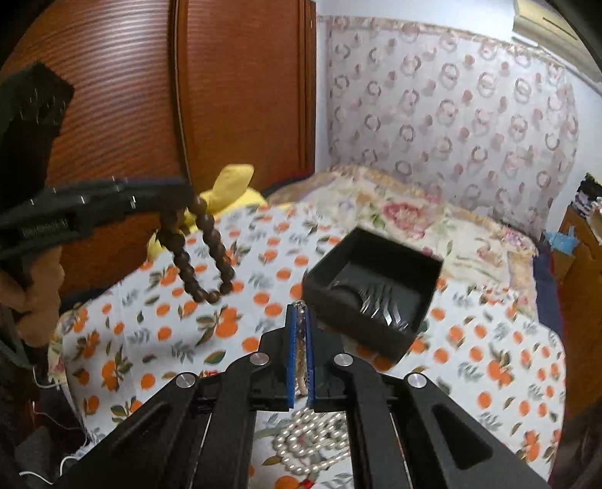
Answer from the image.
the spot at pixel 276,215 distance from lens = 0.46 metres.
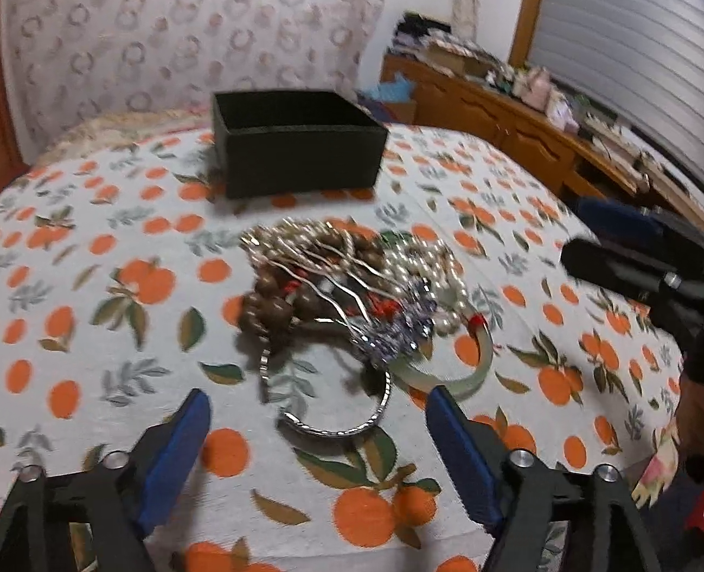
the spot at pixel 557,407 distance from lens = 0.17 metres.
